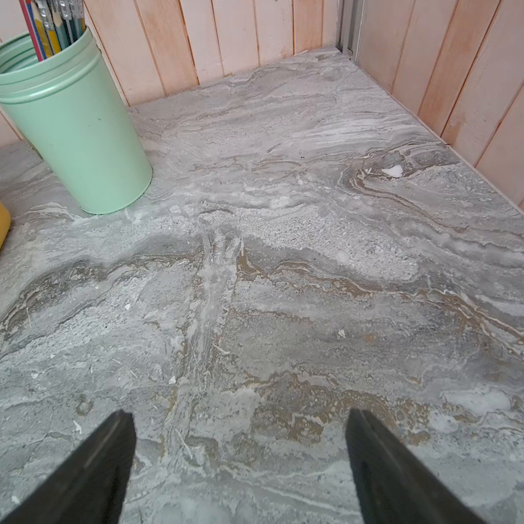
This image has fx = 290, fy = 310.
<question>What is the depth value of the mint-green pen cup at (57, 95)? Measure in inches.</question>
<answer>It's roughly 10.7 in from the lens.</answer>
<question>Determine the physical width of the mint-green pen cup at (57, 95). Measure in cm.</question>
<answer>Around 10.2 cm across.</answer>
